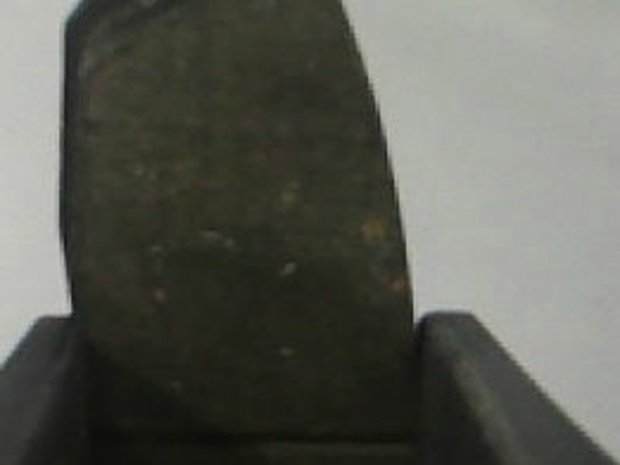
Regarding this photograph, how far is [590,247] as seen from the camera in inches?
56.10

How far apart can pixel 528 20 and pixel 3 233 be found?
81.1 cm

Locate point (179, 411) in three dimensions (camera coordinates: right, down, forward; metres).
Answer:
(-0.013, 0.017, 0.117)

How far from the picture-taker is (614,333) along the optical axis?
4.410 feet

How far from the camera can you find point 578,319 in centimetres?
135.5

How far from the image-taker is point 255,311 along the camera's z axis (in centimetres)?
11.6

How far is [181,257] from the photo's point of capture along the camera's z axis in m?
0.114

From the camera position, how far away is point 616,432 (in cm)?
126.7

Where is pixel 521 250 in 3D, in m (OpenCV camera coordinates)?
(0.251, 0.019, 1.420)

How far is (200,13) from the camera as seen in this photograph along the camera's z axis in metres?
0.112

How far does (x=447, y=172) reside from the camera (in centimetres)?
149.9

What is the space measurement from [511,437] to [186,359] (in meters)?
0.034

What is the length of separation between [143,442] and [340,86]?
0.131 feet

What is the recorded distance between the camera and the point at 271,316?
0.116 m

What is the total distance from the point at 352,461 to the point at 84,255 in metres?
0.034

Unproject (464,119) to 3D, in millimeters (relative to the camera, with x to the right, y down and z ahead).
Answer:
(206, -151, 1564)
